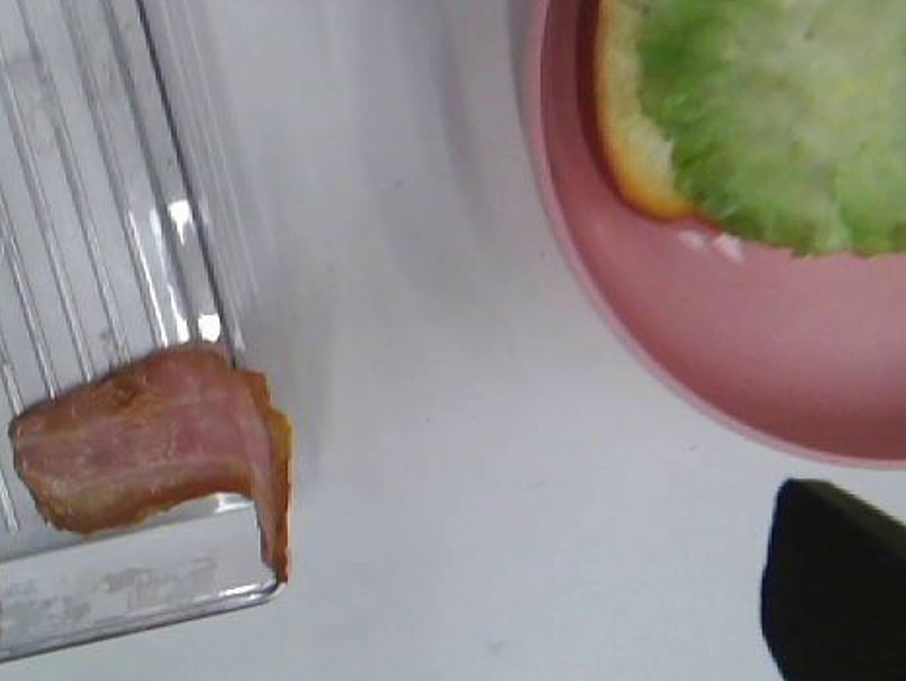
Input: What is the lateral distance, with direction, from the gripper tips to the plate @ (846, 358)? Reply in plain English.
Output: Roughly 13.9 cm right for the plate @ (846, 358).
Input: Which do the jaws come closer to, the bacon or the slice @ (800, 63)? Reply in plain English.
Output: The closer one is the bacon.
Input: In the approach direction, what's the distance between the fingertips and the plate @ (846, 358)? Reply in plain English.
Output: About 15.6 cm, forward only.
